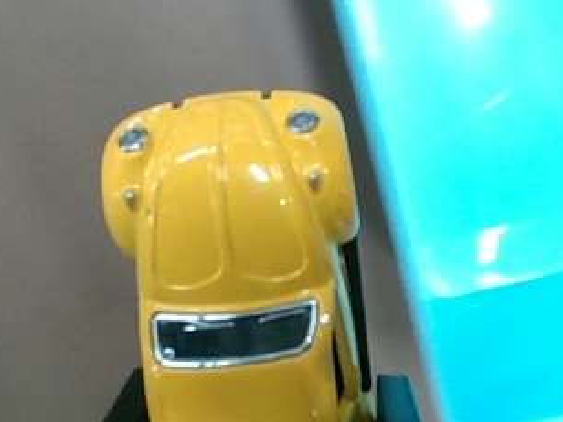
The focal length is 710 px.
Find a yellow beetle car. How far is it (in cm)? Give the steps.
Pixel: (229, 201)
Endpoints: (141, 340), (353, 310)
Size in the image = sqrt((353 - 141)**2 + (340 - 310)**2) = 214 px
Actual size ~ 3.9 cm
Distance = focal length * actual size / size in the image = 710 * 3.9 / 214 = 12.9 cm
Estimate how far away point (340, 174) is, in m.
0.129
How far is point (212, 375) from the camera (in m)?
0.124
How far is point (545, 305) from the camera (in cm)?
30.2
